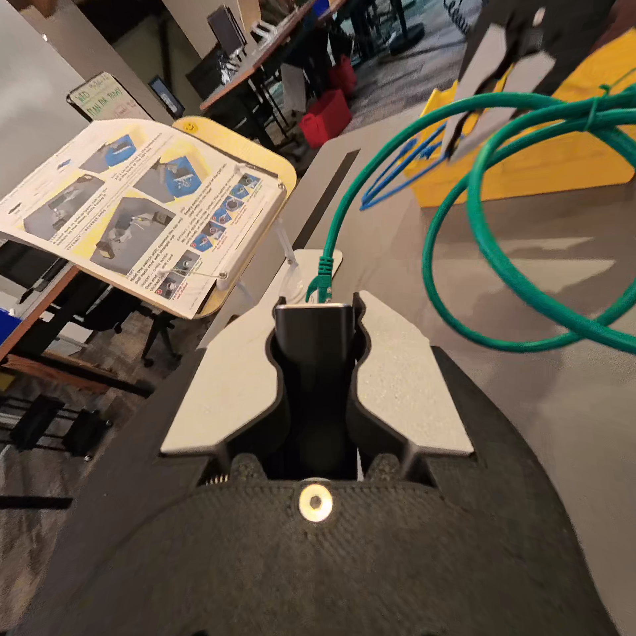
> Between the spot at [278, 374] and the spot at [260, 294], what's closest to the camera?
The spot at [278, 374].
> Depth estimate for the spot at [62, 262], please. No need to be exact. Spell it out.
One hundred forty-four centimetres.
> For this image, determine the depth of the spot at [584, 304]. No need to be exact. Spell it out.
Thirty centimetres.
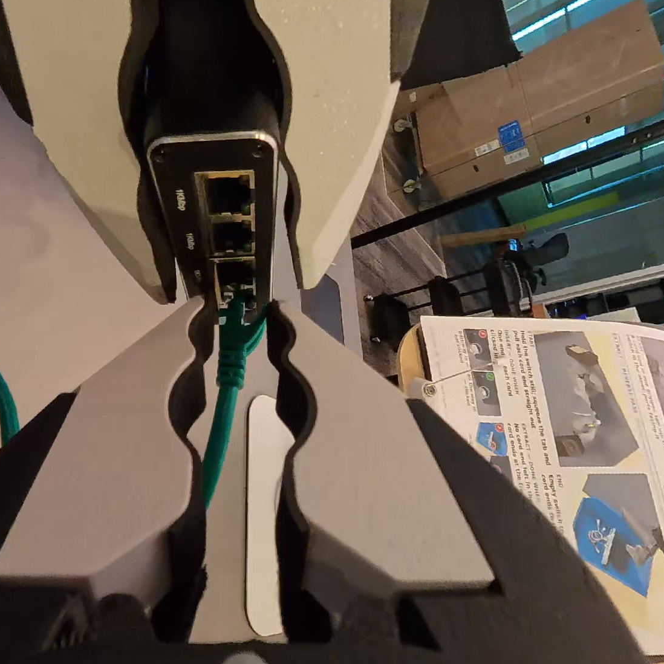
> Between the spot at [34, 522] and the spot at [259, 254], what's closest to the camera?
The spot at [34, 522].
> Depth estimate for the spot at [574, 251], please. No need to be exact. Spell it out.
Four hundred sixty-one centimetres.
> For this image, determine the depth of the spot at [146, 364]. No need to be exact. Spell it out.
Ten centimetres.
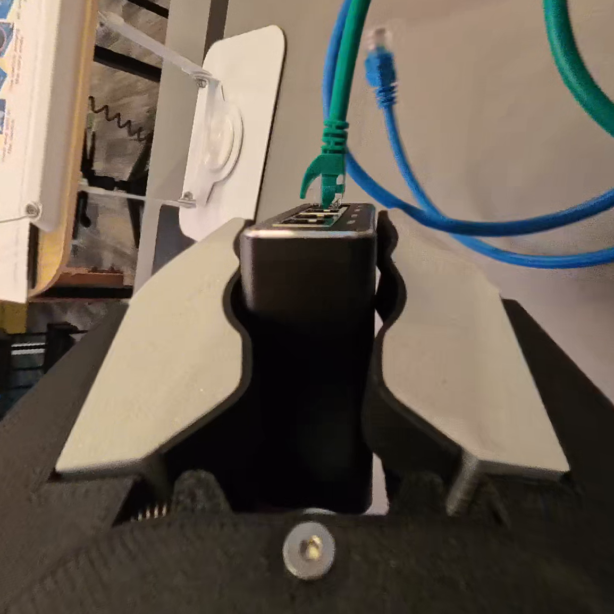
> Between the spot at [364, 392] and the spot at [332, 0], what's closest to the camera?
The spot at [364, 392].
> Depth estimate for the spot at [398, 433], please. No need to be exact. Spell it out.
Seven centimetres.
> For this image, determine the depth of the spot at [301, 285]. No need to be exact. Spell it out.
Nine centimetres.
